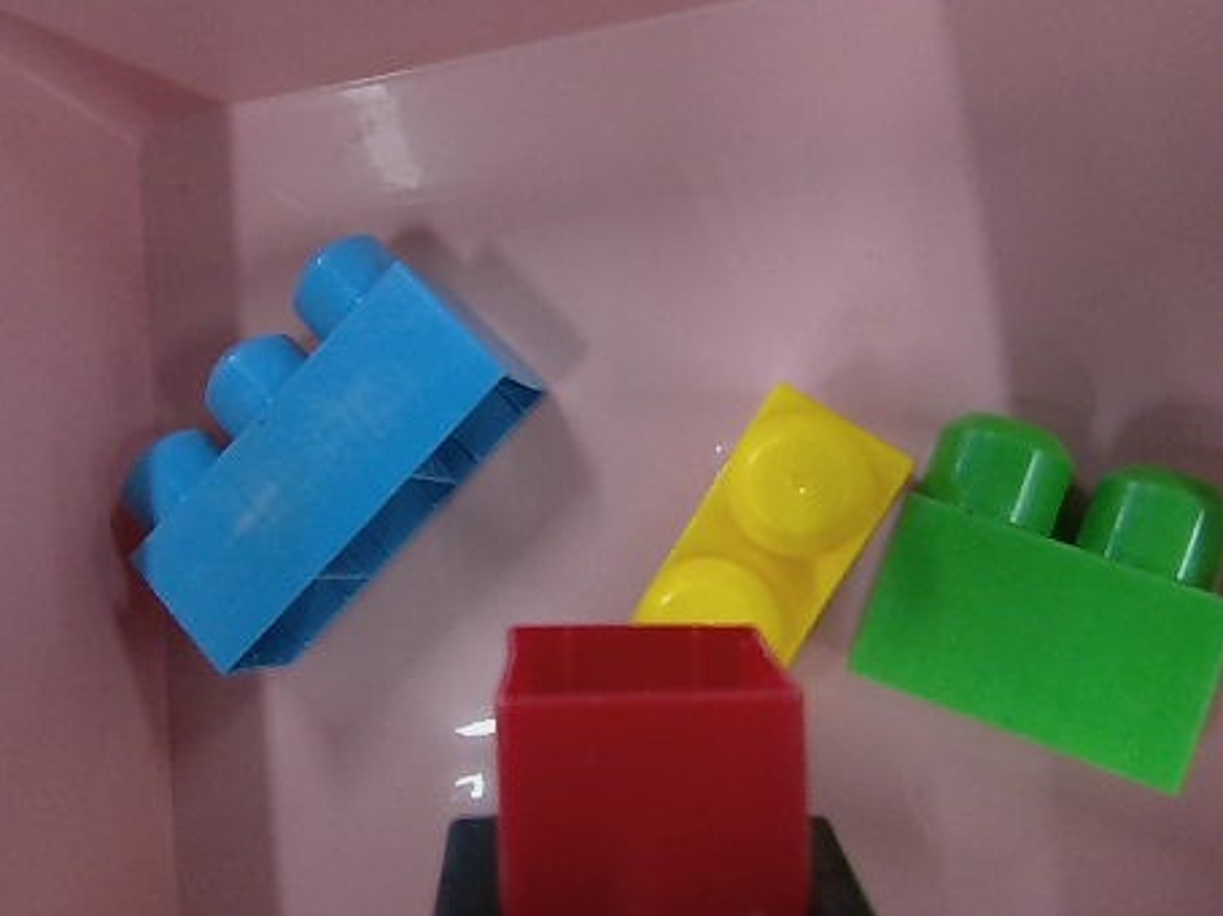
- What is the true length of the blue block at <359, 435>, not its size in pixels?
- About 0.094 meters
- Is the blue block at <359, 435>'s width under 0.044 meters?
- No
- How far back from the lens is the red block at <653, 739>?
- About 0.137 meters
- Estimate depth: the box at <922, 111>.
- About 0.277 meters
